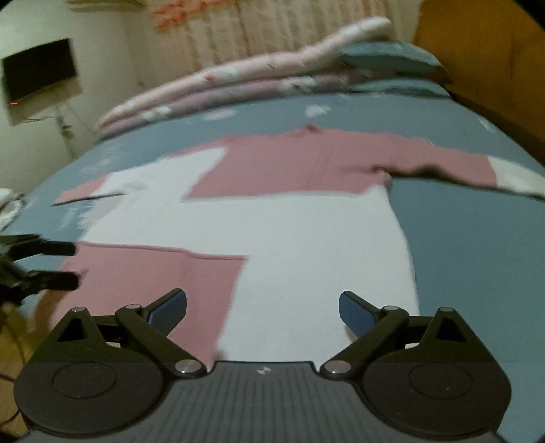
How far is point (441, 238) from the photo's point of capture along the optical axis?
20.3 cm

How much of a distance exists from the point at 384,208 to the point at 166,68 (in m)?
2.99

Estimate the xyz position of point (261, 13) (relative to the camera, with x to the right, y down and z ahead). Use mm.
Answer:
(18, -2009, 1697)

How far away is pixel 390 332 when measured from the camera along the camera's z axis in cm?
6.9

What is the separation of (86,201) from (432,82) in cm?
121.3

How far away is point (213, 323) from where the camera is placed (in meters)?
0.19

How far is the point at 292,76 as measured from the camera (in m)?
0.92

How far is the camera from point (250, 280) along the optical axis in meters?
0.22

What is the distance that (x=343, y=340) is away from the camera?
15.6cm

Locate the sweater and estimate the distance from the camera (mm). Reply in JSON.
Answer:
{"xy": [289, 231], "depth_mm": 259}

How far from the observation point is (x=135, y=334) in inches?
2.66

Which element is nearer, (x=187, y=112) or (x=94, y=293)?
(x=94, y=293)

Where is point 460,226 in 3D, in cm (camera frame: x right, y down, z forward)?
(21.1, -0.6, 20.6)

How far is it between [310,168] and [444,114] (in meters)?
0.52

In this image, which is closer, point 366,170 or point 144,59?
point 366,170

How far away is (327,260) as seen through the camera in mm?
216

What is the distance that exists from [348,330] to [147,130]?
1.18m

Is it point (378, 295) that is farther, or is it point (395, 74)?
point (395, 74)
